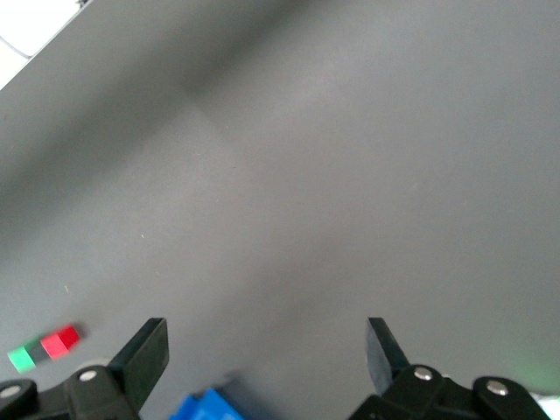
What is the distance between the camera and point (269, 139) (cm)?
Answer: 52.7
Is point (137, 305) nearer the camera than point (332, 31), or is it the reverse?
Answer: point (332, 31)
What's the camera's distance to point (21, 218) (cm)?
Answer: 57.4
Find the depth of point (62, 270). Give it in cm.
Answer: 59.4
How far into the scene is point (295, 121), counting from the camera (cm)?
Answer: 51.9
